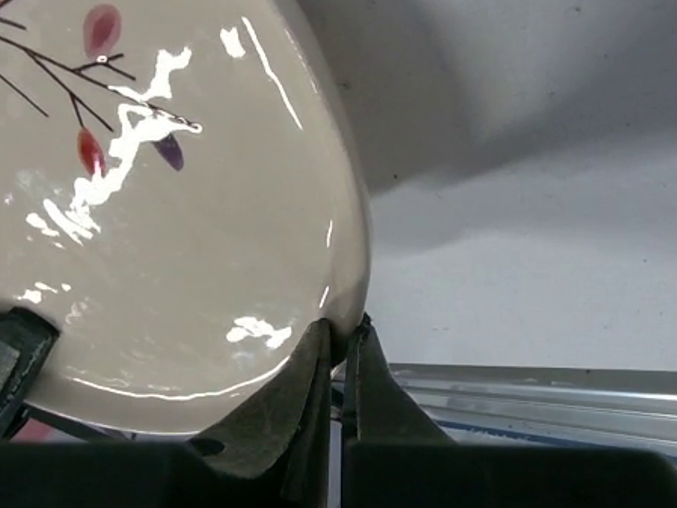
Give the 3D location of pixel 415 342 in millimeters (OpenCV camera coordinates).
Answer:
(36, 41, 274)

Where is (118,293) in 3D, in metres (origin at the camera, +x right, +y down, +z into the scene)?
(-0.067, 0.012, 0.183)

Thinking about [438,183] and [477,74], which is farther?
[438,183]

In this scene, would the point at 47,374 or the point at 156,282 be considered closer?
the point at 156,282

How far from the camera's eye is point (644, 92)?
0.092m

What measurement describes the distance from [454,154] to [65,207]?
106mm

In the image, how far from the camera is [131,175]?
149 mm

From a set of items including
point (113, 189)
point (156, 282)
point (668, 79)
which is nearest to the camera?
point (668, 79)

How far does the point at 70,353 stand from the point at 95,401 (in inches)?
0.87

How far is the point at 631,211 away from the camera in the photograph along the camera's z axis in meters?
0.119

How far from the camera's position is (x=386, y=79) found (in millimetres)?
118

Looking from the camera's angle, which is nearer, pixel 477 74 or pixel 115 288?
pixel 477 74

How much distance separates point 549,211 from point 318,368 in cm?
6.4

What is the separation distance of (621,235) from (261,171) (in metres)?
0.081

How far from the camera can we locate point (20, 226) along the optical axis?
0.173 meters

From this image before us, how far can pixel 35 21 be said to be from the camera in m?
0.121

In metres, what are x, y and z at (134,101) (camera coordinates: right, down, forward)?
(-0.044, -0.033, 0.131)

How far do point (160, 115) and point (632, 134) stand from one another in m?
0.096

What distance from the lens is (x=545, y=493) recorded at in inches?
1.21

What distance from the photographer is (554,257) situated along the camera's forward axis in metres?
0.149

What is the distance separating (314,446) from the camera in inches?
2.93

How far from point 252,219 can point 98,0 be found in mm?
56

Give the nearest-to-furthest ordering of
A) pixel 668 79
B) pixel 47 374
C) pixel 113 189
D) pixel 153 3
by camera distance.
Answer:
pixel 668 79 → pixel 153 3 → pixel 113 189 → pixel 47 374
